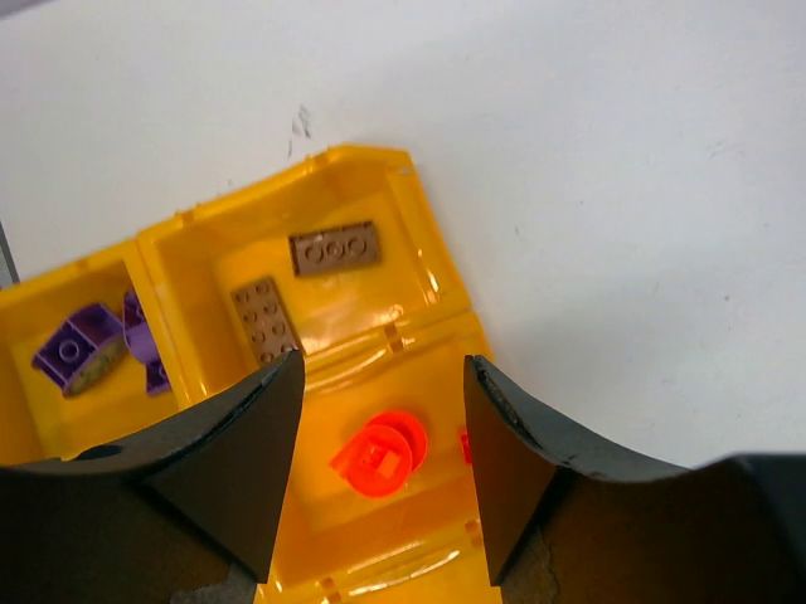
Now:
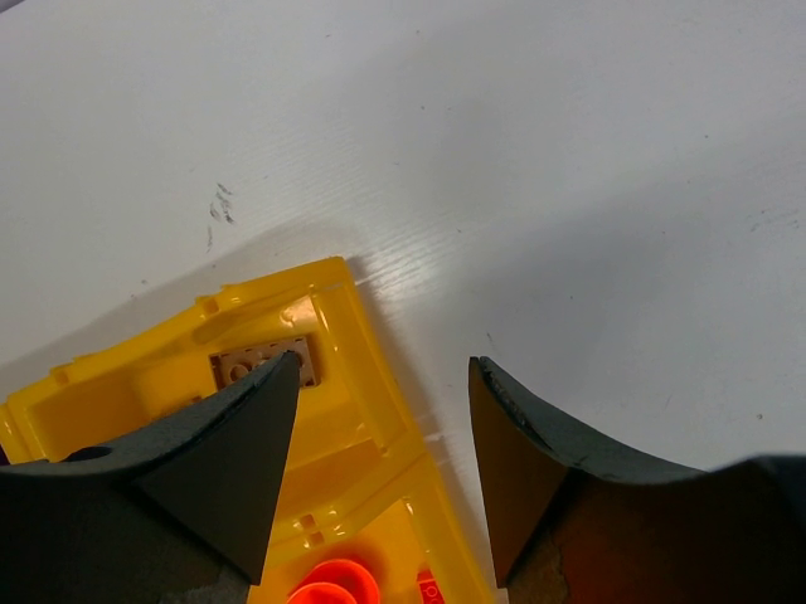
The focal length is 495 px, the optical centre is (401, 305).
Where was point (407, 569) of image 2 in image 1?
[449, 429]
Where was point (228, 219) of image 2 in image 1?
[307, 135]
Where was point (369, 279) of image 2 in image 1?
[423, 184]
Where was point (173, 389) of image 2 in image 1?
[250, 271]
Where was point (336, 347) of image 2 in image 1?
[409, 213]
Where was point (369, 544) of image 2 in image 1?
[417, 406]
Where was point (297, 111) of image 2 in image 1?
[370, 55]
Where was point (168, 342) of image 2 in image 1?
[282, 190]
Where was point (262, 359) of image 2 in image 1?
[335, 240]
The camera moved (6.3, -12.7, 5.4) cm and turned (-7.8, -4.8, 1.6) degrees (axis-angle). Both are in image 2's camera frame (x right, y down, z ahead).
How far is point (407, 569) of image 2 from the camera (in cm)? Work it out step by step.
Same point in image 1: (449, 429)
Lens distortion: small
Corrected for the turn = (449, 429) rotated by (7.8, 4.8, -1.6) degrees = (492, 358)
Parallax in y = 358 - 569 = -211 px
Pixels from centre = 358 - 305 = 53 px
Depth = (focal length * move down - pixels from centre * move ahead) / parallax = (495 * (-12.7) - 53 * 5.4) / (-211) = (-6286.5 - 286.2) / (-211) = -6572.7 / (-211) = 31.2 cm
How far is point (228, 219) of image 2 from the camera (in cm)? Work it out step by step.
Same point in image 1: (307, 135)
Lens distortion: small
Corrected for the turn = (307, 135) rotated by (7.8, 4.8, -1.6) degrees = (339, 61)
Parallax in y = 61 - 219 = -158 px
Pixels from centre = 61 - 305 = -244 px
Depth = (focal length * move down - pixels from centre * move ahead) / parallax = (495 * (-12.7) - (-244) * 5.4) / (-158) = (-6286.5 - (-1317.6)) / (-158) = -4968.9 / (-158) = 31.4 cm
